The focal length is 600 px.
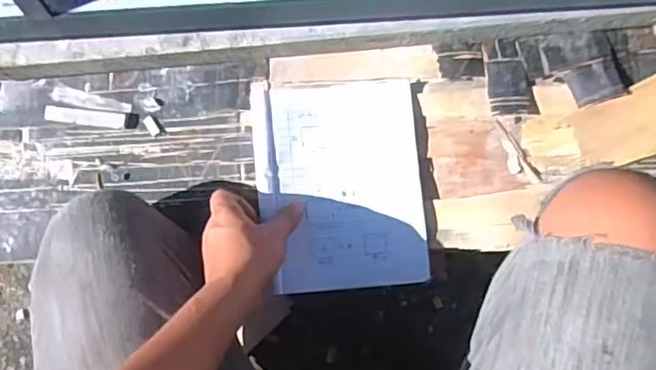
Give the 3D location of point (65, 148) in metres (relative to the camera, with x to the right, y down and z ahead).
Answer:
(-0.288, -0.040, 0.657)

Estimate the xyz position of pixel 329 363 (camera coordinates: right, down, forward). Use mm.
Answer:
(1, 207, 694)

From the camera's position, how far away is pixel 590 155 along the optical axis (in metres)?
0.58

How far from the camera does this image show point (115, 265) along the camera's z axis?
19.17 inches

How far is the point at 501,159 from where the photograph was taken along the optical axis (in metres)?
0.59

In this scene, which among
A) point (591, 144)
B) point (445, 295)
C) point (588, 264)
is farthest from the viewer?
point (445, 295)

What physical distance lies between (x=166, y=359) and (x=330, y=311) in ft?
1.08

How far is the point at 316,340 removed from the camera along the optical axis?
2.283 feet

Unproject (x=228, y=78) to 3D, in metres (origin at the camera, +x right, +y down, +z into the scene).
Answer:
(-0.106, -0.114, 0.637)

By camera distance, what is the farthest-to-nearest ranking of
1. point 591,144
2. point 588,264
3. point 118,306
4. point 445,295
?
point 445,295 > point 591,144 > point 118,306 > point 588,264

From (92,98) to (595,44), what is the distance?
531mm

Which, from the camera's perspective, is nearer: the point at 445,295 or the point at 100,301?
the point at 100,301

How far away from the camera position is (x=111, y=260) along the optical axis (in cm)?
48.9

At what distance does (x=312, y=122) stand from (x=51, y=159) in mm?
296

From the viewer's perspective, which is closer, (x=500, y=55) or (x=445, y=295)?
(x=500, y=55)

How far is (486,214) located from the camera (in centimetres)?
58.2

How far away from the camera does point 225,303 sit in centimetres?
45.1

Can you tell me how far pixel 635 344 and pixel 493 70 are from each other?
0.32 m

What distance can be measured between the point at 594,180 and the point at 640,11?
0.22m

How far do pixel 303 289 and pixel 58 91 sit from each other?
1.174ft

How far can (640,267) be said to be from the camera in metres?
0.36

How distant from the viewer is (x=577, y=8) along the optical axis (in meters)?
0.53
